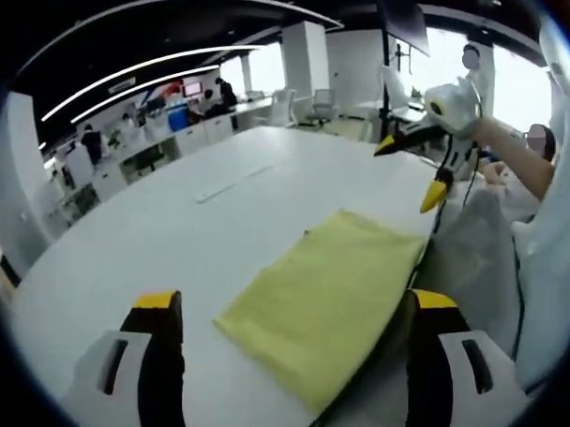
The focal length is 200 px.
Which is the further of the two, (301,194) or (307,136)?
(307,136)

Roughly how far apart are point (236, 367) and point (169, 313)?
0.214 meters

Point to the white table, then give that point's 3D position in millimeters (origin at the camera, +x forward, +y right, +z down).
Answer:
(153, 242), at (445, -354, 78)

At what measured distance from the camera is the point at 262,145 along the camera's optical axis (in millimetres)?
939

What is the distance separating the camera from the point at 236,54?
16.438 feet

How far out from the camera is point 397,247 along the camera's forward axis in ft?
1.084

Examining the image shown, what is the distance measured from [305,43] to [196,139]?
3.230 m

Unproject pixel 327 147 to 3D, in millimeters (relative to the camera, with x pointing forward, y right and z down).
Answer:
(824, 186, -289)

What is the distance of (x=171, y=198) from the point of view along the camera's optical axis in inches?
24.36

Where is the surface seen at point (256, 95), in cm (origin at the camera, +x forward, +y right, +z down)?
(415.4, -71.6, -285.0)

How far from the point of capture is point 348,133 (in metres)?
3.626

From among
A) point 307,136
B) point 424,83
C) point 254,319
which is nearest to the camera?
point 254,319

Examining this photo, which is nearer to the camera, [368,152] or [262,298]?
[262,298]

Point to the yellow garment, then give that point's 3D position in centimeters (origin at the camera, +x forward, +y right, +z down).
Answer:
(324, 300), at (28.0, 6.0, 13.3)

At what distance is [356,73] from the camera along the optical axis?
3.717m

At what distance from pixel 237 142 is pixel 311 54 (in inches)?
151.40

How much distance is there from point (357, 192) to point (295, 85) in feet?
14.606

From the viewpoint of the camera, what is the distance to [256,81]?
5.227 m

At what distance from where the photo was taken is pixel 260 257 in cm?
37.5
